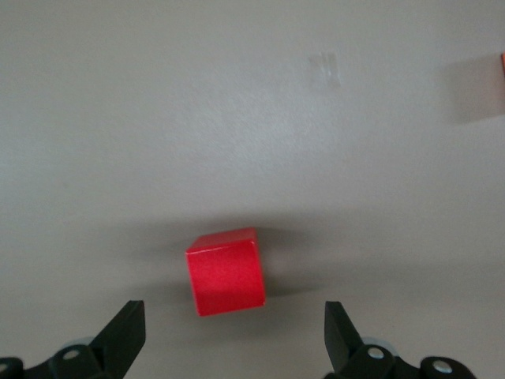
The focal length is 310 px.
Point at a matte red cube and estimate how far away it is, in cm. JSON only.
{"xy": [225, 271], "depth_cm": 21.0}
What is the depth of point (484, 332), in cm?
26.5
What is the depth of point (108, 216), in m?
0.255
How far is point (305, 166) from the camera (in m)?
0.254
